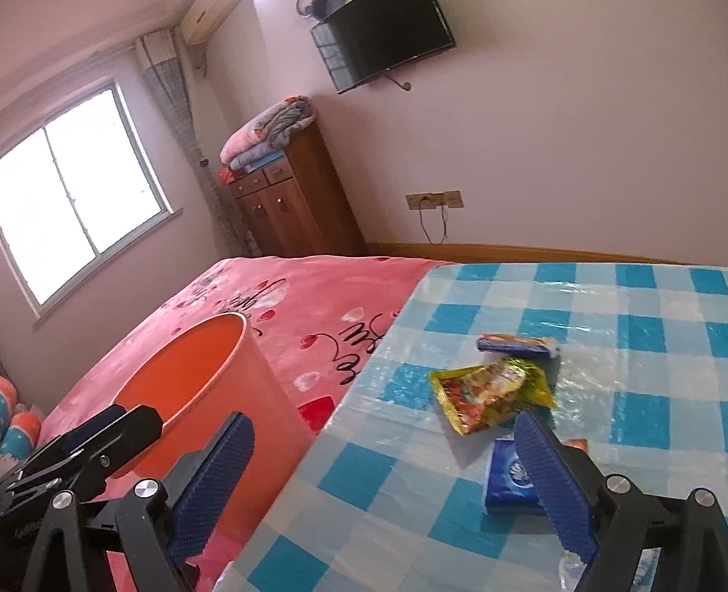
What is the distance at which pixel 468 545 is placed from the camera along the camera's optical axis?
0.19 meters

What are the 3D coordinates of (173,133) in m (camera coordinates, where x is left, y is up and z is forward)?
(1.560, 1.335, 2.282)

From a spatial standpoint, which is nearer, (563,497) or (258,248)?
(563,497)

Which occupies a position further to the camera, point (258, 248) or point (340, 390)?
point (258, 248)

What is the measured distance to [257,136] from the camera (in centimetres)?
170.8

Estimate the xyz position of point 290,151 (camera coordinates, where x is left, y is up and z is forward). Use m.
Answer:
(0.436, 0.845, 1.864)

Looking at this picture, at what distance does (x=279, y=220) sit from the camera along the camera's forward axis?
7.541ft

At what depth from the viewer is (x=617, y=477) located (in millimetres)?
60

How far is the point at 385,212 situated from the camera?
2.05m

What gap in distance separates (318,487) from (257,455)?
62mm

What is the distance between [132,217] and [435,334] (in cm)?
280.8

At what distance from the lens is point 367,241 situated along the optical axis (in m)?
2.33

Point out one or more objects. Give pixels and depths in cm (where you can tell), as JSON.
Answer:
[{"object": "yellow snack packet", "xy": [489, 393], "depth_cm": 27.2}, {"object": "window", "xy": [77, 196]}, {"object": "small blue-and-red wrapper", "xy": [517, 345], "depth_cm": 28.6}, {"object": "small orange scrap", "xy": [576, 444]}, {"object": "blue tissue pack", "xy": [508, 480], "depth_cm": 19.7}]

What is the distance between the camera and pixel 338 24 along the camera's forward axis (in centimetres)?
130.6

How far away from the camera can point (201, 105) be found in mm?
2397

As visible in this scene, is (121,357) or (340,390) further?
(121,357)

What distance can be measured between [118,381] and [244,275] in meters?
0.66

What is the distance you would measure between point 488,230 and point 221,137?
231.9 cm
